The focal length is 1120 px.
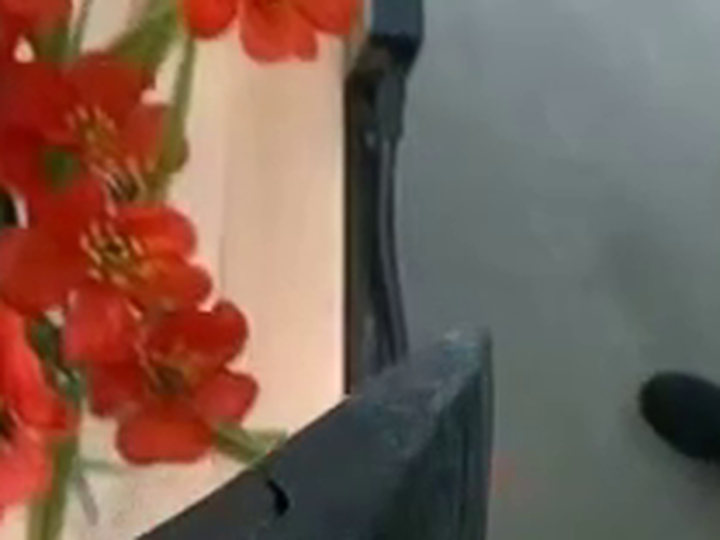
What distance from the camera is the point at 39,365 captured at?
20.7cm

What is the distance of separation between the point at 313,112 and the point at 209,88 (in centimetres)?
4.5

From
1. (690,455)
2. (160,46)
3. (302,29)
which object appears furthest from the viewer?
(690,455)

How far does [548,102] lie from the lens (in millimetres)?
1506

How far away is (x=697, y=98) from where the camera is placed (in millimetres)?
1548

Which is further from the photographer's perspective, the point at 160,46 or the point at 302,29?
the point at 160,46

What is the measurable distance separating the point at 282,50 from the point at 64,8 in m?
0.052

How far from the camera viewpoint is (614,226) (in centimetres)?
146.3

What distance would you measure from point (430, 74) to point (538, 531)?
59.9 centimetres

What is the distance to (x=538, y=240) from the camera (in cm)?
143.7

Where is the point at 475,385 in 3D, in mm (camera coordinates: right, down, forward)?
(10, 10, 94)

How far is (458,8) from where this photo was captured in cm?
152.9

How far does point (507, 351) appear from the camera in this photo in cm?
138.6

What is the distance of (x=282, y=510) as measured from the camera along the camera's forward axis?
0.236 ft

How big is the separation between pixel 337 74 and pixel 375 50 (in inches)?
1.31

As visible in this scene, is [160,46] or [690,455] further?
[690,455]

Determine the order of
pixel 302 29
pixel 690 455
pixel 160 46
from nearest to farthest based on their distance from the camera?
pixel 302 29
pixel 160 46
pixel 690 455

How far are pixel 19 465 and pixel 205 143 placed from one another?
0.312m

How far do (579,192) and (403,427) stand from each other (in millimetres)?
1421

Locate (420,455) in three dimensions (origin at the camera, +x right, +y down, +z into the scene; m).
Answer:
(0.004, 0.013, 0.079)

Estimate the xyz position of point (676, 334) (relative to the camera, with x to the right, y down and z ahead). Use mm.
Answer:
(412, 86, 1428)

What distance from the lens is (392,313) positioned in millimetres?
479
